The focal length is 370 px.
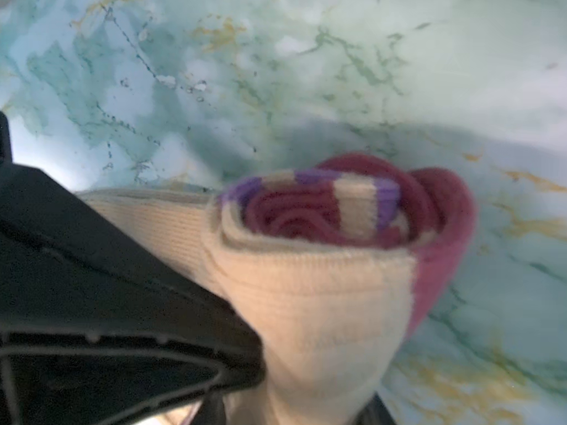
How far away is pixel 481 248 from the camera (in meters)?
0.097

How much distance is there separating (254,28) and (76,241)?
8.4 centimetres

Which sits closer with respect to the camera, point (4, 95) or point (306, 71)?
point (306, 71)

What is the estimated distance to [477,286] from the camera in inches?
3.88

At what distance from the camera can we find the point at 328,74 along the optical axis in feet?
0.368

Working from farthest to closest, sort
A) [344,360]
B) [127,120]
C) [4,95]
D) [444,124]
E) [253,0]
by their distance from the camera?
[4,95]
[127,120]
[253,0]
[444,124]
[344,360]

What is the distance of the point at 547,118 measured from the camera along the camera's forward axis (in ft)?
0.287

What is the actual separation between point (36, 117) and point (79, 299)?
0.150 meters

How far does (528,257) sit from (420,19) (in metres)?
0.065

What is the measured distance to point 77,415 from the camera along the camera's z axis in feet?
0.318

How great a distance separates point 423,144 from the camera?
0.101 meters

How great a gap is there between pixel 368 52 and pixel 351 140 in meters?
0.024

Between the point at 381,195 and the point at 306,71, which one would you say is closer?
the point at 381,195

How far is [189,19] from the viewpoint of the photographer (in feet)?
0.443

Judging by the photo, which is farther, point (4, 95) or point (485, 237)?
point (4, 95)

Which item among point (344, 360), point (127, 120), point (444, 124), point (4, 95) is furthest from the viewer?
point (4, 95)

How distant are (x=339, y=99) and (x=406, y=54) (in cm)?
2.1

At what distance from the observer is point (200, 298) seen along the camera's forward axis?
9.6 centimetres

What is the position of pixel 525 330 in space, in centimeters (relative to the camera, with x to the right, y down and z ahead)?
(6.1, 2.8, 9.4)

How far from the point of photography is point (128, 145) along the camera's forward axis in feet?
0.513

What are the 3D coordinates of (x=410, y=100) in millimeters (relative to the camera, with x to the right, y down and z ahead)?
(35, -29, 102)

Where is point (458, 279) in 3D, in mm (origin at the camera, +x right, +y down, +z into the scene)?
(47, 17, 101)

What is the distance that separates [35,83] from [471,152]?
0.200 m
